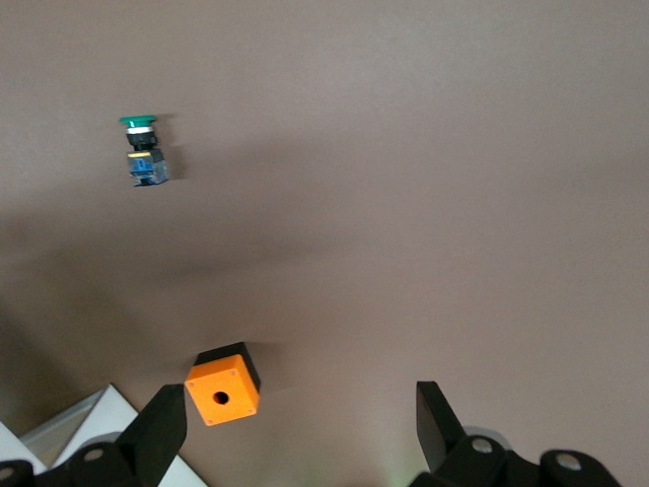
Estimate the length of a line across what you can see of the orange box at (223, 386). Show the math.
Physical size ≈ 9.6 cm
Endpoints: (213, 350), (232, 419)
Size in the image = √((232 - 213)² + (419 - 350)²) = 72 px
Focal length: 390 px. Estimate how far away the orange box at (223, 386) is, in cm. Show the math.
Depth = focal length · physical size / size in the image = 390 · 9.6 / 72 = 52.0 cm
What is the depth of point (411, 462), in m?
0.651
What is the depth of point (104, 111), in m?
0.457
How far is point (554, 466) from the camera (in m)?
0.094
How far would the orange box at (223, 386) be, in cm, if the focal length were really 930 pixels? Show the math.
Depth = focal length · physical size / size in the image = 930 · 9.6 / 72 = 124.0 cm
